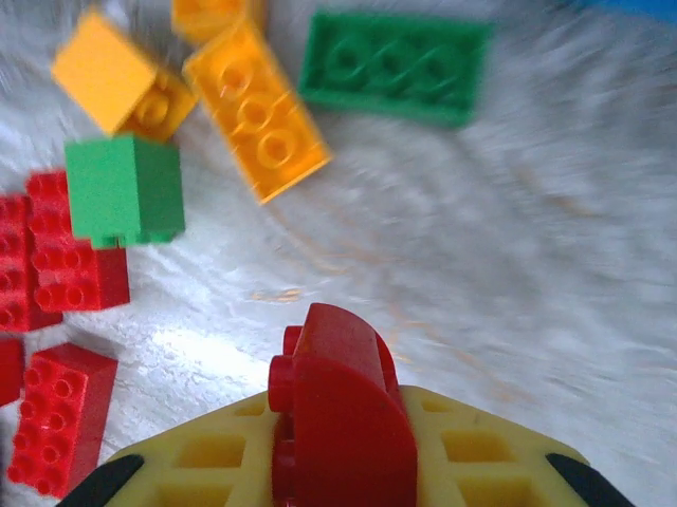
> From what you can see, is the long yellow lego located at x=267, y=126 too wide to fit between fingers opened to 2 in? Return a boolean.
False
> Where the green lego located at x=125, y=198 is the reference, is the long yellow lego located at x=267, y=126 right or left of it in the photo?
Right.
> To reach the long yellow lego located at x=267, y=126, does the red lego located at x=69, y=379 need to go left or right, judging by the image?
Right.
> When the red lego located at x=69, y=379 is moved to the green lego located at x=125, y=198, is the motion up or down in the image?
Up.
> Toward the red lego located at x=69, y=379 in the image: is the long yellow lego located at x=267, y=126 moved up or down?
Down.
